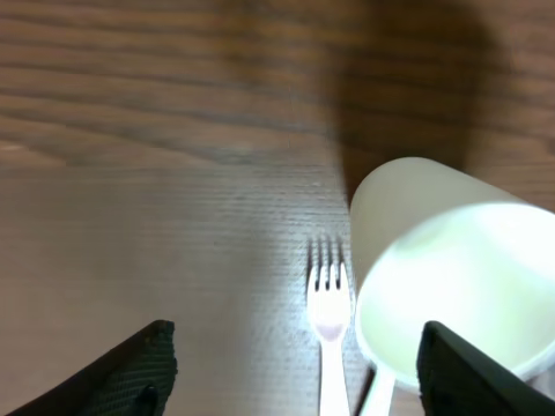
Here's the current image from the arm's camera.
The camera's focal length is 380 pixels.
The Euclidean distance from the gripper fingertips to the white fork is 0.13 metres.
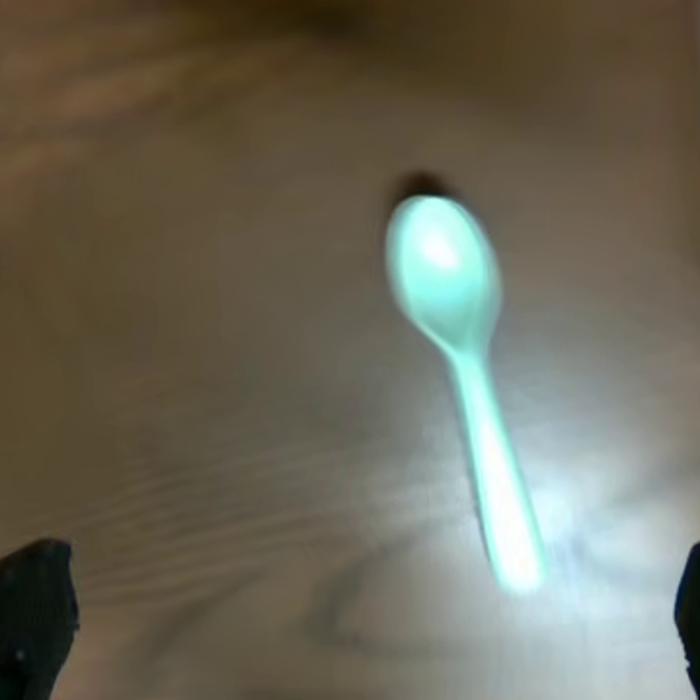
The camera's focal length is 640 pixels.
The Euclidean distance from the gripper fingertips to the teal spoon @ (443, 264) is 0.15 metres.
